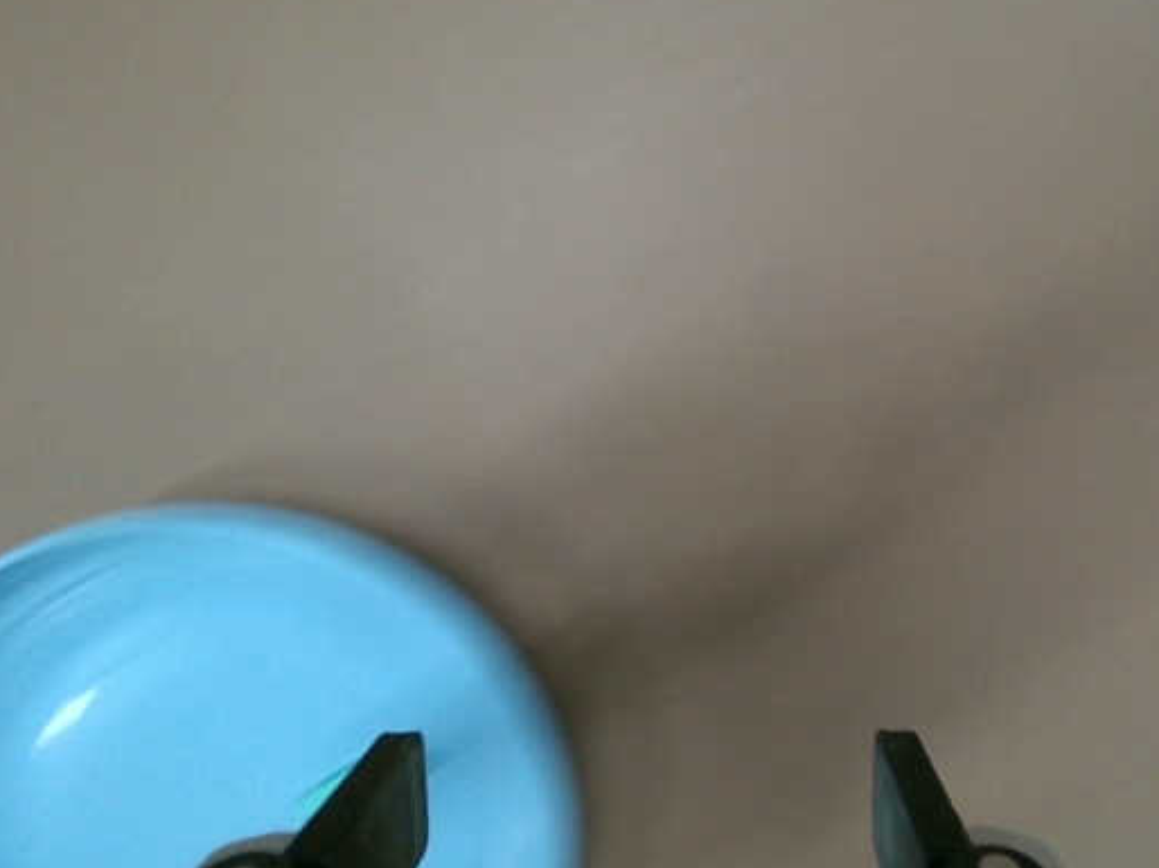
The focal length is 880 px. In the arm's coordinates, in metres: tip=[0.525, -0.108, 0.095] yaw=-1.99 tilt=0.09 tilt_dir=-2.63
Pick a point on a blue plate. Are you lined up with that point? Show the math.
Blue plate: pixel (190, 666)
Going straight down, the gripper lands at: (648, 586)
Error right in the picture ≈ -0.135 m
Error up in the picture ≈ -0.016 m
Picture right, in the arm's axes = (cos(yaw), sin(yaw)) = (cos(-1.99), sin(-1.99)) = (-0.407, -0.913)
Picture up, in the arm's axes = (-sin(yaw), cos(yaw)) = (0.913, -0.407)
Move = error right × picture right + error up × picture up = -0.135 × (-0.407, -0.913) + (-0.016) × (0.913, -0.407) = (0.040, 0.130) m
New position = tip + move = (0.525, -0.108) + (0.040, 0.130) = (0.565, 0.022) m
Distance to move = √(0.040² + 0.130²) = 0.136 m
Lined up (within 0.02 m)? 0.136 ≥ 0.02, so no
